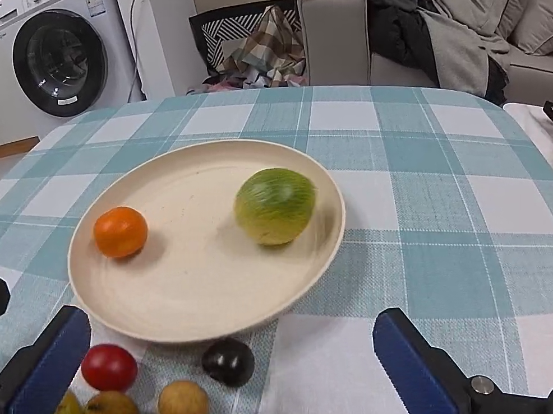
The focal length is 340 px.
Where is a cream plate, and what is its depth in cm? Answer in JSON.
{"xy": [160, 306], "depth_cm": 21.2}
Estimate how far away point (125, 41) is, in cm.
135.9
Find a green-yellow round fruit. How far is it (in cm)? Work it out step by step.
Position in the image: (275, 205)
Edge pixels: (246, 234), (304, 176)
Size in pixels = sqrt((304 - 246)**2 + (234 - 176)**2) = 82 px
True size ~ 5.4 cm
Depth = focal length * true size / size in pixels = 340 * 5.4 / 82 = 22.4 cm
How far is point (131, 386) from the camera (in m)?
0.172
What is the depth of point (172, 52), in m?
1.556
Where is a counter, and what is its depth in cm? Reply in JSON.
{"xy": [441, 188], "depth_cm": 25.1}
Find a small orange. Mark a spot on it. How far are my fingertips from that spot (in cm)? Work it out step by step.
Where the fingertips would meet: at (234, 310), depth ~ 12.9 cm
Small orange: at (121, 232), depth ~ 23.3 cm
Ahead = object depth - fingertip depth = 23.3 - 12.9 = 10.4 cm
Right of the fingertips ~ -7.8 cm
Down from the fingertips ~ -2.5 cm
Straight-line distance = sqrt(ahead**2 + right**2 + down**2) = sqrt(10.4**2 + (-7.8)**2 + (-2.5)**2) = 13.2 cm
